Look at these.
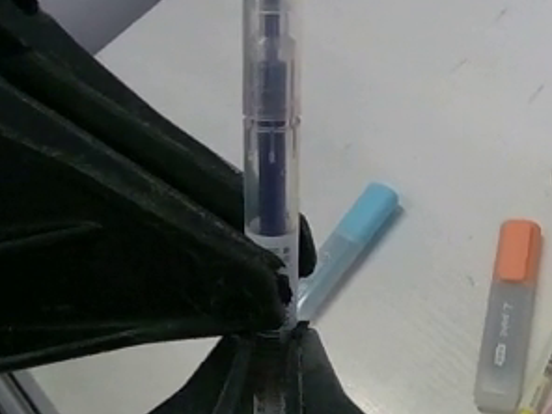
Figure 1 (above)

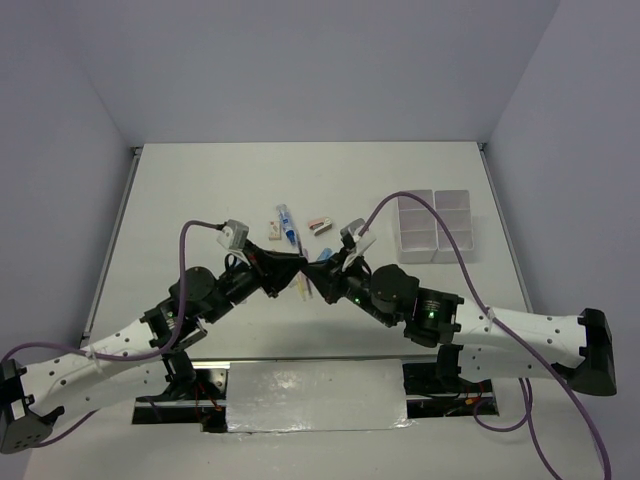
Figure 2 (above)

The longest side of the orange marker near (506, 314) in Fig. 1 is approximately 11.4 cm.
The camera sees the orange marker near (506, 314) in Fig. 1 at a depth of 40.7 cm.
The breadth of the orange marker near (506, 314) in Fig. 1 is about 2.4 cm.
